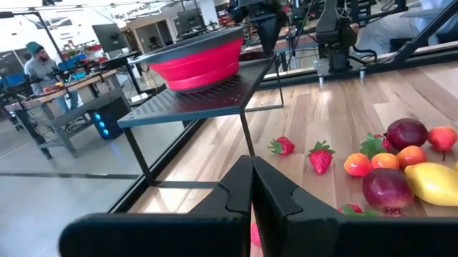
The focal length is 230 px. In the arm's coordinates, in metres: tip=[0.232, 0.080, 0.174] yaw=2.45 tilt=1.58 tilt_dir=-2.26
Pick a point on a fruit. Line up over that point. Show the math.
Fruit: at (406, 131)
Going straight down, the gripper lands: below the image
Offset right in the image ≈ 0.221 m
Offset up in the image ≈ 0.218 m
Image right, in the arm's axes = (cos(yaw), sin(yaw)) = (cos(2.45), sin(2.45)) = (-0.770, 0.638)
Image up, in the arm's axes = (-sin(yaw), cos(yaw)) = (-0.638, -0.770)
Move = offset right × image right + offset up × image up = 0.221 × (-0.770, 0.638) + 0.218 × (-0.638, -0.770) = (-0.309, -0.027) m
Target = tip + move = (0.232, 0.080) + (-0.309, -0.027) = (-0.077, 0.053) m
Length of the move = √((-0.309)² + (-0.027)²) = 0.310 m
Lined up to begin with (within 0.02 m)? 0.310 ≥ 0.02, so no
